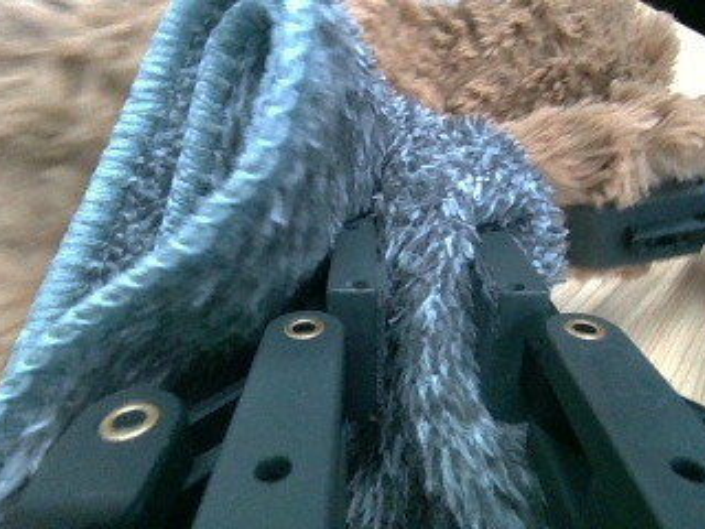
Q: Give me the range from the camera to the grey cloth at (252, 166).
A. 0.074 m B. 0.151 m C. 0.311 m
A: A. 0.074 m
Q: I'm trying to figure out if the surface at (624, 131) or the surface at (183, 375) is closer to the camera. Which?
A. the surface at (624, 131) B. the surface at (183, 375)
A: B. the surface at (183, 375)
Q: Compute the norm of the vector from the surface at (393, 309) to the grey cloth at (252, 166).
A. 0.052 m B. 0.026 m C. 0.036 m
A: C. 0.036 m
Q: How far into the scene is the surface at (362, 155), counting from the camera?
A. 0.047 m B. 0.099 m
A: B. 0.099 m
